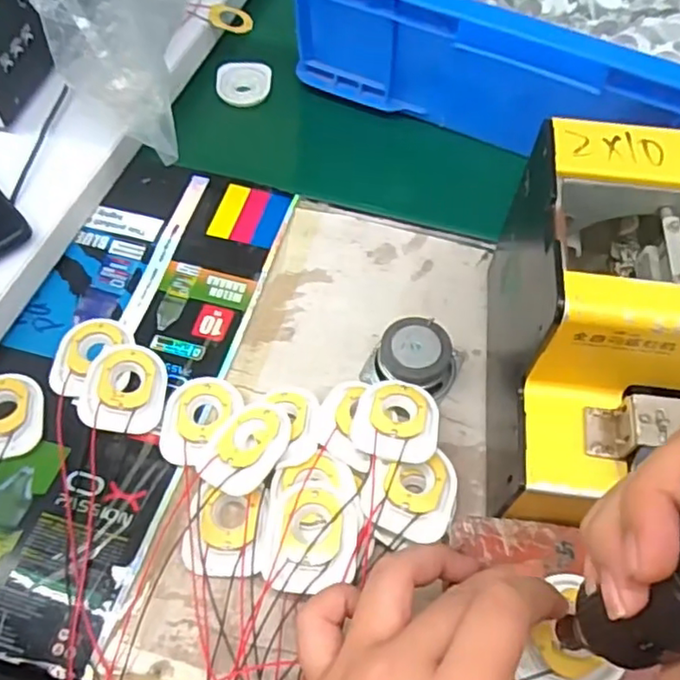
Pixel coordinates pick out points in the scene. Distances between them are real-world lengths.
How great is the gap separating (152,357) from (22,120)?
0.24m

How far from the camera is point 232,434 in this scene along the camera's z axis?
37.1 centimetres

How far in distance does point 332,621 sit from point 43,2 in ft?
1.28

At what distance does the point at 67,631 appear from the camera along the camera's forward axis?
0.32 metres

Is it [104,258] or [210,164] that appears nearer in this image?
[104,258]

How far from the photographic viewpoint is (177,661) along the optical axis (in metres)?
0.32

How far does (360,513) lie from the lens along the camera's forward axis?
0.34 meters

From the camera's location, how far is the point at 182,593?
33.9cm

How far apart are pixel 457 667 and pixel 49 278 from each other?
367 millimetres

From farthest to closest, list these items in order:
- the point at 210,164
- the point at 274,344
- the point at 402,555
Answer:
the point at 210,164 > the point at 274,344 > the point at 402,555

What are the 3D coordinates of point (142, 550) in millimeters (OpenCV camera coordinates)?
(-110, 117, 349)

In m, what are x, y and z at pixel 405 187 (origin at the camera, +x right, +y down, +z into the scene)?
(0.065, -0.153, 0.626)

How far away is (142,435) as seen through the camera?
1.264ft

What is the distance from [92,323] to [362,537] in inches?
8.98

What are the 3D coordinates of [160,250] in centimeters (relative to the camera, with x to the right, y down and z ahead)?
(-13.2, -6.6, 46.0)

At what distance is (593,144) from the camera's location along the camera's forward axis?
0.31m

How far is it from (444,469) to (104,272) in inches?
10.87

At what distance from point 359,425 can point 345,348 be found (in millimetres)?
73

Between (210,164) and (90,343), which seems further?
(210,164)

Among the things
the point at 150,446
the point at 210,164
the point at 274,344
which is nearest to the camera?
the point at 150,446

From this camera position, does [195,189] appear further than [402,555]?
Yes

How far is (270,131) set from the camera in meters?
0.59

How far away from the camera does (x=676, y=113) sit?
0.42 m
